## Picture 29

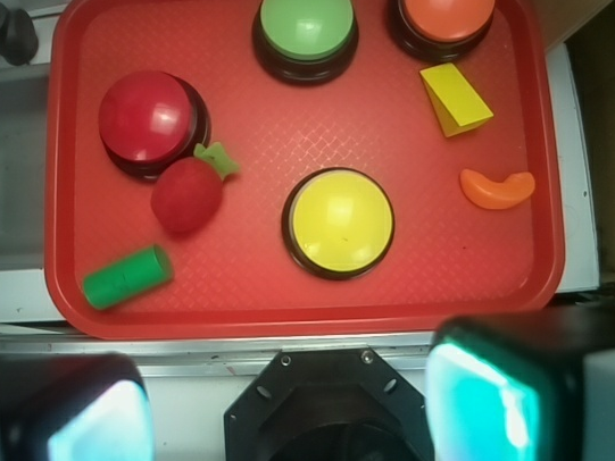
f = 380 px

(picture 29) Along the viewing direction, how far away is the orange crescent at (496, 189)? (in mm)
The camera is 292 millimeters from the orange crescent at (496, 189).

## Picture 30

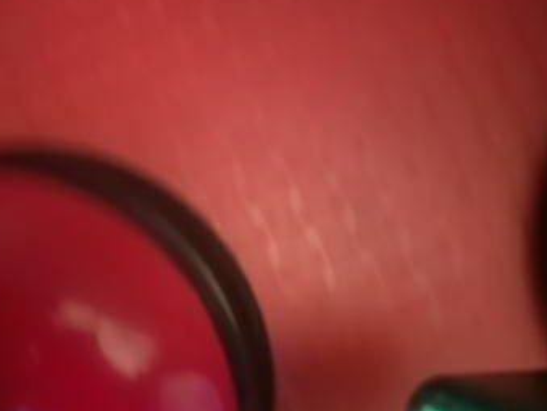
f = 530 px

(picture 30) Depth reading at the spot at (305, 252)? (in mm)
101 millimeters.

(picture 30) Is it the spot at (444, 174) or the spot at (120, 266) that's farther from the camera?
It would be the spot at (444, 174).

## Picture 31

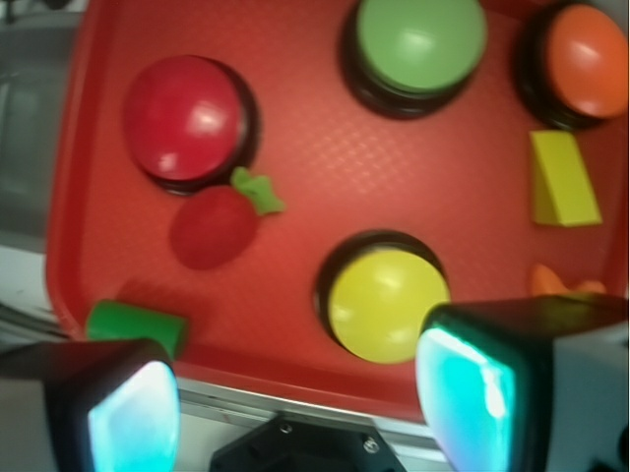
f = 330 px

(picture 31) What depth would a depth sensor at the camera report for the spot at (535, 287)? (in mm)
It's roughly 210 millimeters from the lens.

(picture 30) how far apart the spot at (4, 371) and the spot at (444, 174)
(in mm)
About 85 millimeters apart.

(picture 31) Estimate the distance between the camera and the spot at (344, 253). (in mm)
The depth is 201 millimeters.

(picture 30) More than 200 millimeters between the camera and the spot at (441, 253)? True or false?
False.

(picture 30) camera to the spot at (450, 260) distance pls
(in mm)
Roughly 105 millimeters.

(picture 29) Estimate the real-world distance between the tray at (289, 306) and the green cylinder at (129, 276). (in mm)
Around 118 millimeters, point to point.

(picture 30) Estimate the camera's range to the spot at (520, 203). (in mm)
About 109 millimeters from the camera.

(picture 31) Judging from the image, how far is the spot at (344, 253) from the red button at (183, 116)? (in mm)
121 millimeters

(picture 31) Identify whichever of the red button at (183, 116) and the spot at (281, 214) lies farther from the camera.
The spot at (281, 214) is the more distant one.

